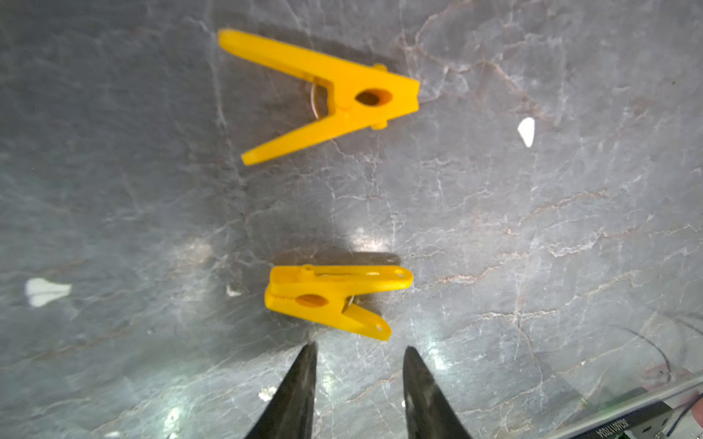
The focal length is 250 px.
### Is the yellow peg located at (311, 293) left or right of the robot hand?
left

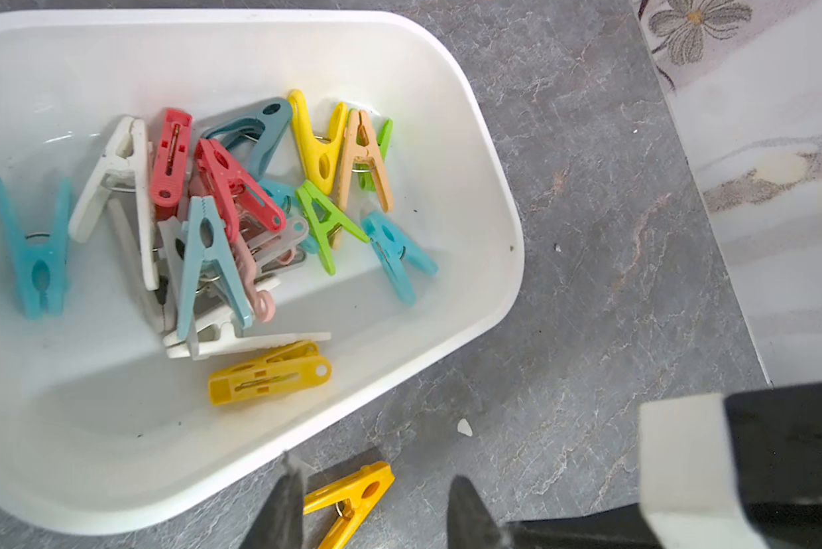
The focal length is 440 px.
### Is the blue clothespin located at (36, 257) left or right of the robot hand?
left

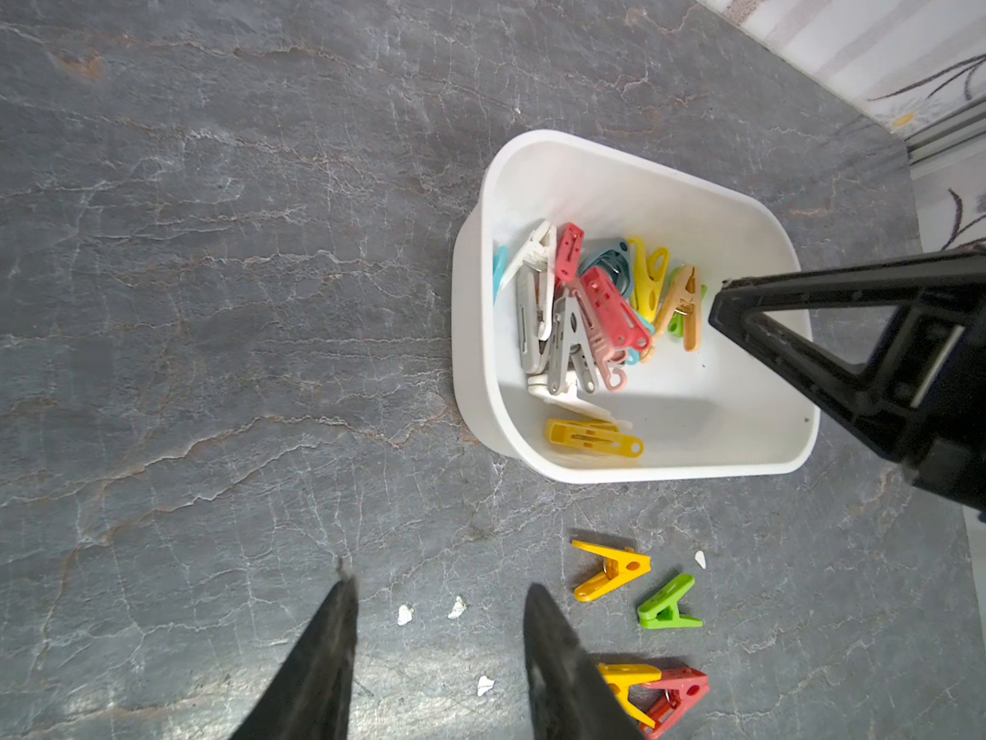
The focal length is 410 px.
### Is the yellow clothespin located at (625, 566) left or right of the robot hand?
right

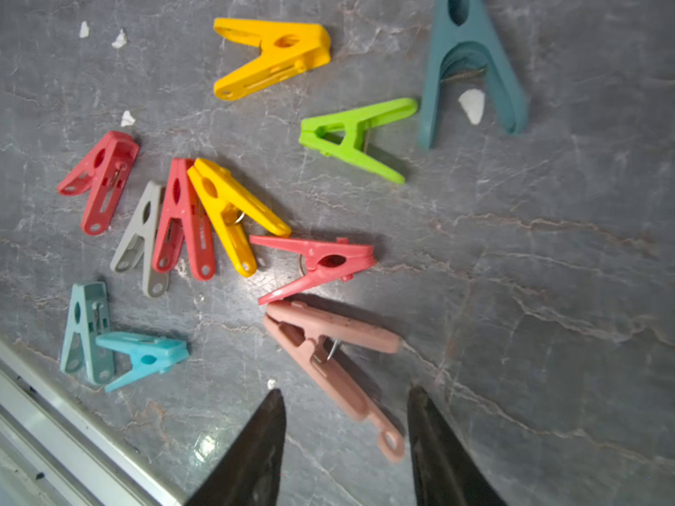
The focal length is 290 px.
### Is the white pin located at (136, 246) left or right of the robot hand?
left

